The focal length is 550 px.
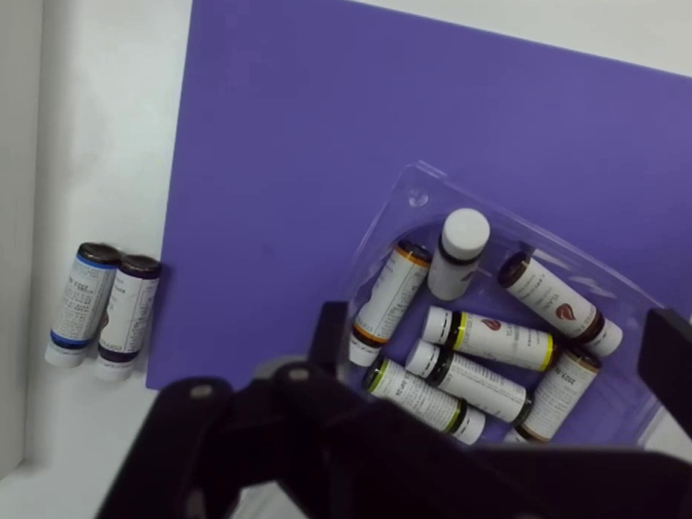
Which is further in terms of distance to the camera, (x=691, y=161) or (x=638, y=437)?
(x=638, y=437)

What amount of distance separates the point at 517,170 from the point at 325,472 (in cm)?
25.4

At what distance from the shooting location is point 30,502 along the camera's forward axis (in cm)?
40.2

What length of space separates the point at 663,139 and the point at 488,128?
10.1cm

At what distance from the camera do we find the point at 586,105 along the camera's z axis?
0.993 ft

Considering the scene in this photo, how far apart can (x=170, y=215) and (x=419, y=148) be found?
0.16 metres

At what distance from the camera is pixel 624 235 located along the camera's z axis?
0.31 metres

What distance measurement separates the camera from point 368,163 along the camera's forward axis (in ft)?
1.06

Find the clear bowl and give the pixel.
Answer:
(565, 248)

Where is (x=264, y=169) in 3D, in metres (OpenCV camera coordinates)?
(-0.048, -0.054, 0.332)

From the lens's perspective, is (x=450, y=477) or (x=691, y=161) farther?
(x=691, y=161)

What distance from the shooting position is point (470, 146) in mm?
315

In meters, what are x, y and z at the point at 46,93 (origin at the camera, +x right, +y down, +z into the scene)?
(-0.174, -0.097, 0.339)

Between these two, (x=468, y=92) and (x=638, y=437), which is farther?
(x=638, y=437)

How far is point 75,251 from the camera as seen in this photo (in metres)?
0.36

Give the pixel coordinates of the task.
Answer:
[457, 256]

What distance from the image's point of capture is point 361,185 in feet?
1.07

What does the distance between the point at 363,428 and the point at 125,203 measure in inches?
11.70

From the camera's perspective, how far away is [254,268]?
0.35 metres
